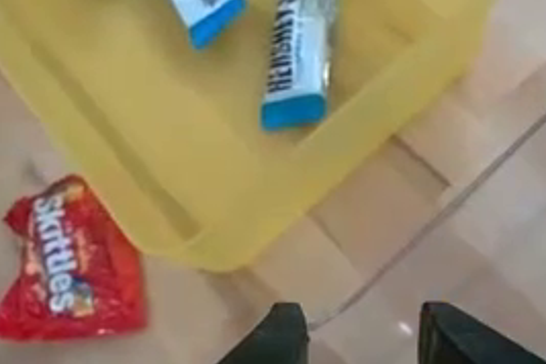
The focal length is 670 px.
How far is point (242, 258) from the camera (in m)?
0.300
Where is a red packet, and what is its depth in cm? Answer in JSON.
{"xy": [66, 279], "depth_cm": 30.6}
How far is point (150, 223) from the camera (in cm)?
30.2
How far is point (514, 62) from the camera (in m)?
0.313
